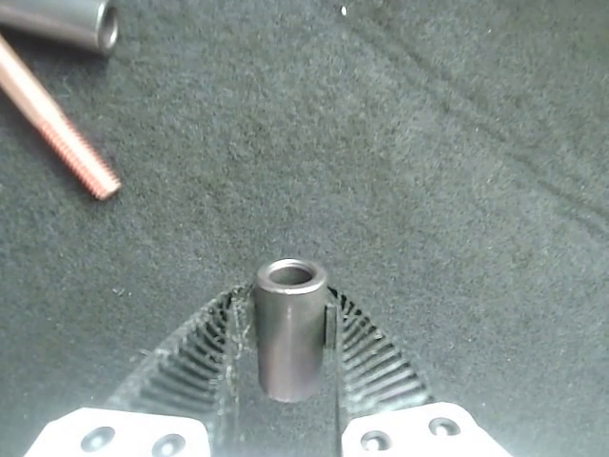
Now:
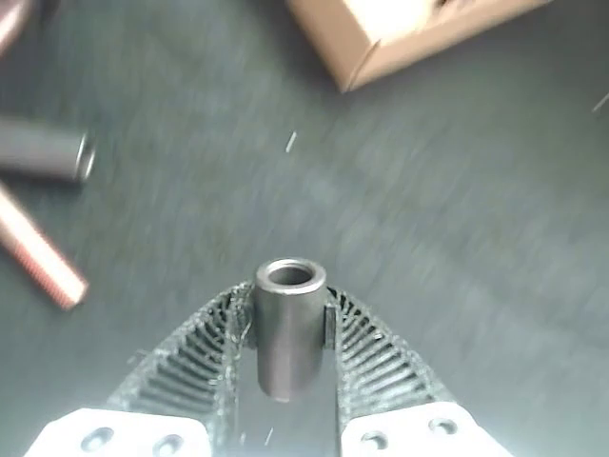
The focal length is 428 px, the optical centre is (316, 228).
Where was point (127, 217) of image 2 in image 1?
[157, 99]
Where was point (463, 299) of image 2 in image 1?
[528, 208]
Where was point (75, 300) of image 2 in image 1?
[111, 190]
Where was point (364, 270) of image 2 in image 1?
[419, 171]
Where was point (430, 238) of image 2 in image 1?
[498, 137]
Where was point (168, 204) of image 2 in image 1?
[202, 85]
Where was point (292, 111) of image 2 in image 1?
out of view
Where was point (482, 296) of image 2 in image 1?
[550, 206]
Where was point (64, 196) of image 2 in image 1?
[87, 72]
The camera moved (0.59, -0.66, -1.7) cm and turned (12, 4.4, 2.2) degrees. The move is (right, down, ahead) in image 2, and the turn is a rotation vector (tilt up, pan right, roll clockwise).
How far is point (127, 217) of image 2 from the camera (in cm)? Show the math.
Match in image 1: (157, 99)
Lens distortion: small
Corrected for the turn = (157, 99) rotated by (-12, -4.4, -2.2) degrees = (122, 196)
Shift in y = 196 − 217 = -21 px
Pixels from centre = 196 − 228 = -32 px
Depth = (focal length × move down − pixels from centre × move ahead) ÷ shift = (428 × (-0.66) − (-32) × (-1.7)) ÷ (-21) = (-282.48 − 54.4) ÷ (-21) = -336.88 ÷ (-21) = 16.0 cm
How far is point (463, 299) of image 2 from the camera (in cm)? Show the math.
Match in image 1: (528, 208)
Lens distortion: small
Corrected for the turn = (528, 208) rotated by (-12, -4.4, -2.2) degrees = (491, 290)
Shift in x = 491 − 463 = 28 px
Pixels from centre = 491 − 316 = 175 px
Depth = (focal length × move right − pixels from centre × move ahead) ÷ shift = (428 × 0.59 − 175 × (-1.7)) ÷ 28 = (252.52 − (-297.5)) ÷ 28 = 550.02 ÷ 28 = 19.6 cm
